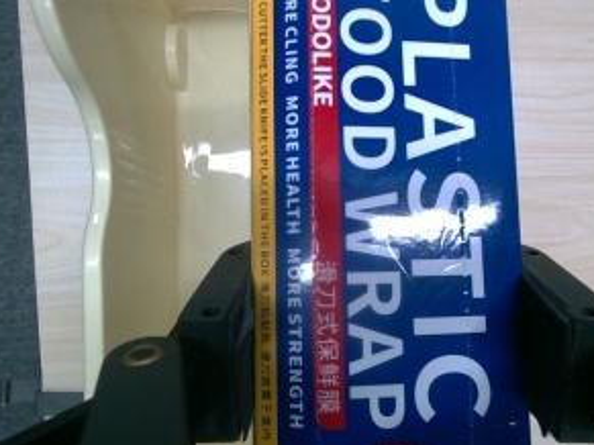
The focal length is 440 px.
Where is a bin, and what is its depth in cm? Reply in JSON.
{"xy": [150, 56], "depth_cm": 31.4}
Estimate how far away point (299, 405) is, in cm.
8.3
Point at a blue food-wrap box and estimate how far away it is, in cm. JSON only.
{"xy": [392, 413], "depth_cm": 8.4}
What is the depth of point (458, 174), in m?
0.092
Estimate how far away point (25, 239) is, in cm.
97.2
